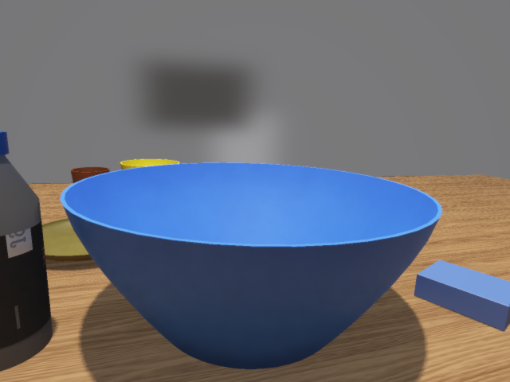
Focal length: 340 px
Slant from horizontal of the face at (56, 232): 22 deg
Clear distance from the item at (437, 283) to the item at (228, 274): 5.6 centimeters
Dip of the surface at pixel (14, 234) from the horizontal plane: 89 deg
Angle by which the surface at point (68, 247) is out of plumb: 90 deg
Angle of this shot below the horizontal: 12 deg
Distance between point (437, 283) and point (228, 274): 23.0 centimeters
